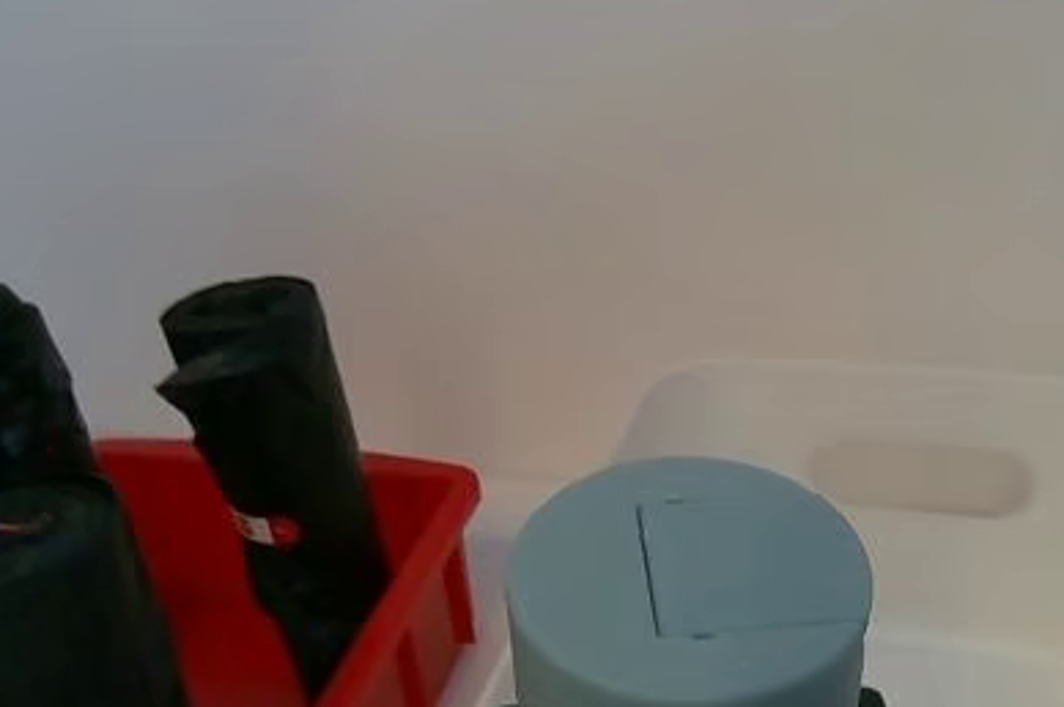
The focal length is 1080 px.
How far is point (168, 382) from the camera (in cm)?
31.7
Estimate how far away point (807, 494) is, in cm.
14.4
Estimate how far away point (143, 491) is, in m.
0.445
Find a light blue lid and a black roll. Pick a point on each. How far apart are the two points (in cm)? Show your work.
Light blue lid: at (689, 593), depth: about 12.8 cm
Black roll: at (42, 623), depth: about 22.6 cm
Gap in the image plane: about 13.6 cm
Depth gap = 22.6 - 12.8 = 9.8 cm
Straight-line distance = sqrt(gap in the image plane^2 + depth gap^2) = sqrt(13.6^2 + 9.8^2) = 16.8 cm
